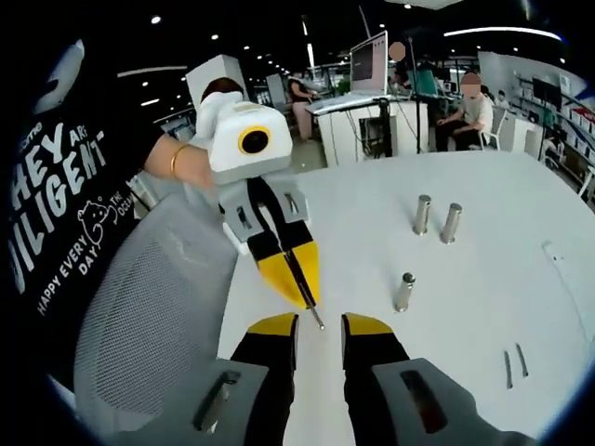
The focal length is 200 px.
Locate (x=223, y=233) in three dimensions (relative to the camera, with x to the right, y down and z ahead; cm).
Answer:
(-16.1, 1.3, 34.4)

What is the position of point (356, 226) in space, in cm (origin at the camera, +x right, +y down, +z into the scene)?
(8.0, -0.1, 33.0)

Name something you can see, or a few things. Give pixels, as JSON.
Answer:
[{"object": "mesh chair", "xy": [150, 308]}, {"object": "cotter pin", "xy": [316, 317]}]

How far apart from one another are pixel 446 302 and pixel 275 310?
0.219 meters

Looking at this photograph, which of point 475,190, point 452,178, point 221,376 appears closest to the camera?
point 221,376

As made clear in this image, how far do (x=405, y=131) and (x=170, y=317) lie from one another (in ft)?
7.360

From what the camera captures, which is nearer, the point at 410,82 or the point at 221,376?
the point at 221,376

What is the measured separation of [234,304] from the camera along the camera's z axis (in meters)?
0.258

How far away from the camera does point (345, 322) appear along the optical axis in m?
0.096

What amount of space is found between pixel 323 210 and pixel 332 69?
17.913 feet

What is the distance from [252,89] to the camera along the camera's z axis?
4003 millimetres

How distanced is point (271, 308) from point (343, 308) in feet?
0.308

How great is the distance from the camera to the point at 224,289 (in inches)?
11.96

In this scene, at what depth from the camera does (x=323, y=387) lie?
0.152m

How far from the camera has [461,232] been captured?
256mm

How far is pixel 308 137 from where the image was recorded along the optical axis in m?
3.517

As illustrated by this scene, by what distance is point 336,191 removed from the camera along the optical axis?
432 mm

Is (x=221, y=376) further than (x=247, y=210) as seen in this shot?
No
